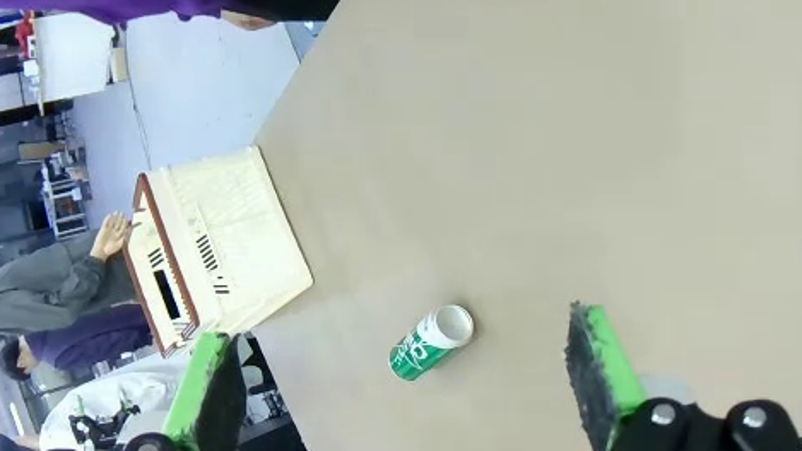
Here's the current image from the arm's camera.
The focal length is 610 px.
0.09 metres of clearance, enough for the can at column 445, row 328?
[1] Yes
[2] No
1
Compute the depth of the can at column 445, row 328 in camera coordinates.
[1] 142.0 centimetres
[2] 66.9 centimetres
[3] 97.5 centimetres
2
